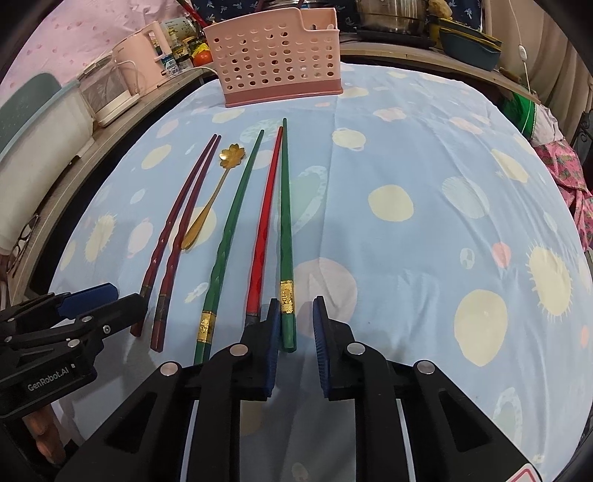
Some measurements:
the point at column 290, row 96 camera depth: 0.281 m
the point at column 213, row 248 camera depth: 0.157 m
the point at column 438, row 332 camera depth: 0.104 m
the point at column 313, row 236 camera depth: 0.149 m
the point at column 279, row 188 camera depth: 0.177 m
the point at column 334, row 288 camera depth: 0.129 m
